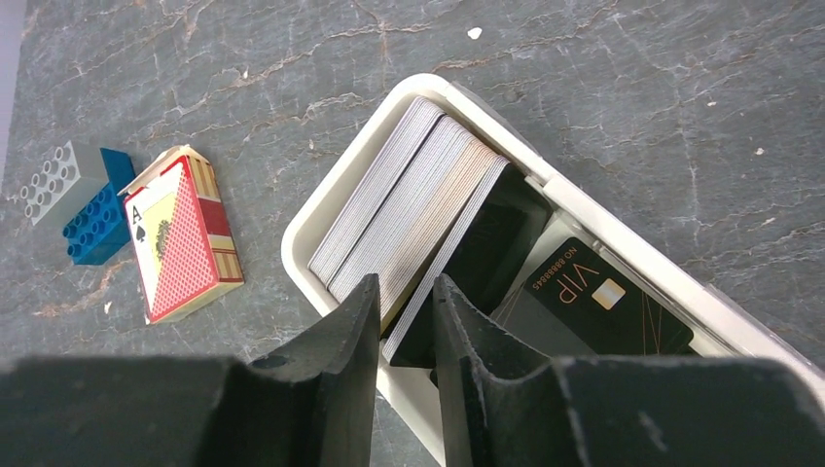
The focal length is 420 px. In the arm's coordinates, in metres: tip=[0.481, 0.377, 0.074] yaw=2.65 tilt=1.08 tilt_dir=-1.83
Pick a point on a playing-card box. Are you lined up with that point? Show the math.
Playing-card box: pixel (176, 214)
Going straight down, the gripper lands at: (411, 282)
Offset right in the picture ≈ -0.179 m
Offset up in the picture ≈ 0.046 m
Picture right, in the arm's axes = (cos(yaw), sin(yaw)) = (cos(2.65), sin(2.65)) = (-0.882, 0.472)
Picture up, in the arm's axes = (-sin(yaw), cos(yaw)) = (-0.472, -0.882)
Move = offset right × picture right + offset up × picture up = -0.179 × (-0.882, 0.472) + 0.046 × (-0.472, -0.882) = (0.136, -0.125) m
Target = tip + move = (0.481, 0.377) + (0.136, -0.125) = (0.617, 0.252) m
Length of the move = √(0.136² + (-0.125)²) = 0.185 m
Lined up (within 0.02 m)? 0.185 ≥ 0.02, so no
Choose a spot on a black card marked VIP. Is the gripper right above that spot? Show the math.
Black card marked VIP: pixel (596, 302)
Going straight down, the gripper lands at: (411, 282)
Offset right in the picture ≈ 0.062 m
Offset up in the picture ≈ -0.008 m
Picture right, in the arm's axes = (cos(yaw), sin(yaw)) = (cos(2.65), sin(2.65)) = (-0.882, 0.472)
Picture up, in the arm's axes = (-sin(yaw), cos(yaw)) = (-0.472, -0.882)
Move = offset right × picture right + offset up × picture up = 0.062 × (-0.882, 0.472) + (-0.008) × (-0.472, -0.882) = (-0.051, 0.036) m
Target = tip + move = (0.481, 0.377) + (-0.051, 0.036) = (0.430, 0.413) m
Length of the move = √((-0.051)² + 0.036²) = 0.062 m
Lined up (within 0.02 m)? 0.062 ≥ 0.02, so no
